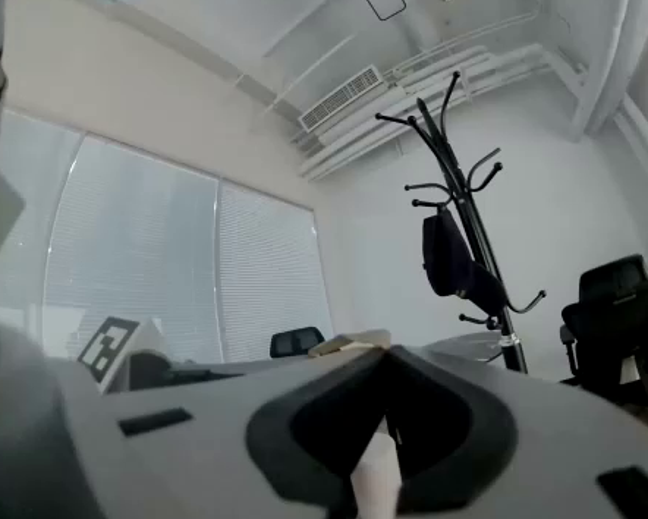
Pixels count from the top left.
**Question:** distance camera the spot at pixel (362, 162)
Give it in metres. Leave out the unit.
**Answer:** 2.512

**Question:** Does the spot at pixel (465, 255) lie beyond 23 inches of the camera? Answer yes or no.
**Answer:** no

